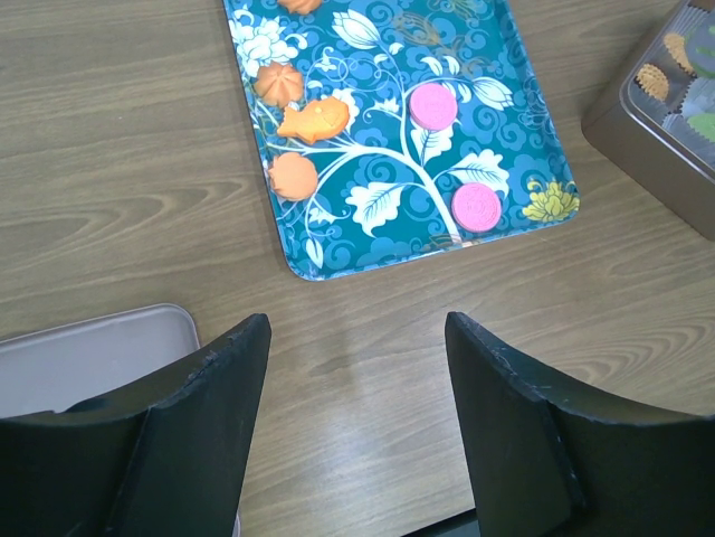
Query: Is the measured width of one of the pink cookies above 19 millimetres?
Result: yep
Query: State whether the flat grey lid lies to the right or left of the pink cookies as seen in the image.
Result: left
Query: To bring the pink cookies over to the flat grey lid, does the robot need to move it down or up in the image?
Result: down
